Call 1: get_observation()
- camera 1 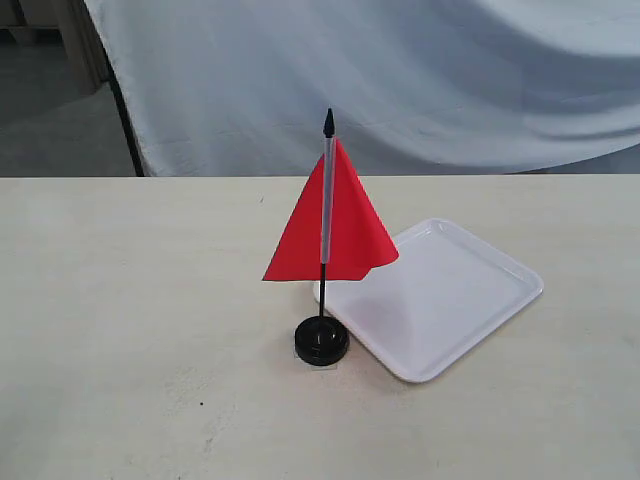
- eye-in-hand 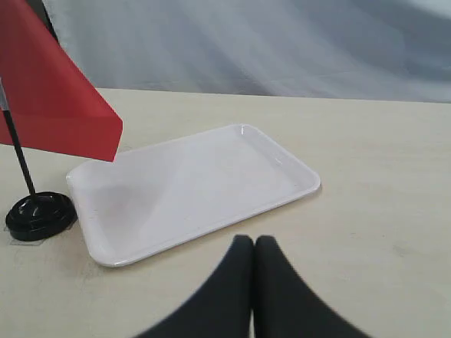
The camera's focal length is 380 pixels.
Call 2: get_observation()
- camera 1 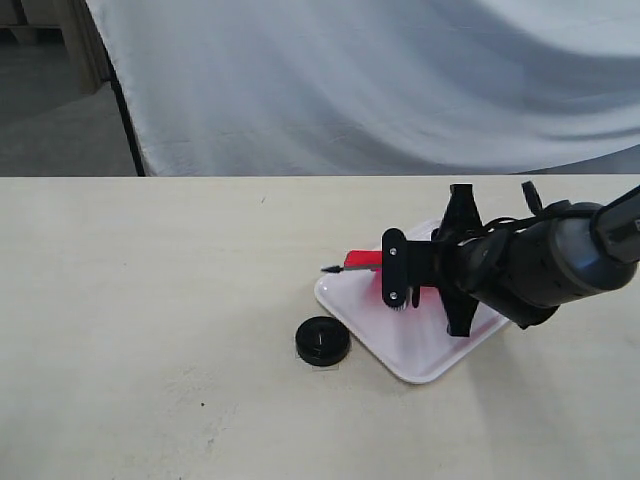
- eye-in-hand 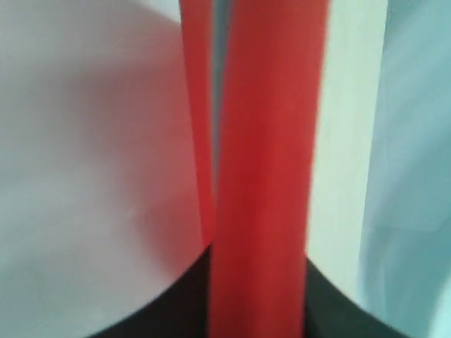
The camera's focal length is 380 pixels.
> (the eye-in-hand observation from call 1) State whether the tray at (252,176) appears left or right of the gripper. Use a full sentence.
In the photo, the tray at (252,176) is found to the right of the gripper.
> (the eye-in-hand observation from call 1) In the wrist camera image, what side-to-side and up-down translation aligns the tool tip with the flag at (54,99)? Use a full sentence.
The planar move that aligns the end effector with the flag at (54,99) is 16.7 cm left and 1.3 cm up.
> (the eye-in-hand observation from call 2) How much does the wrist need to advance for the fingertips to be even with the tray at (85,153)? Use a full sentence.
The forward offset of the tray at (85,153) from the gripper's fingertips along the approach axis is 2.1 cm.
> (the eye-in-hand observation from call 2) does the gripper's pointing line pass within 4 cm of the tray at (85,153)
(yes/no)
no
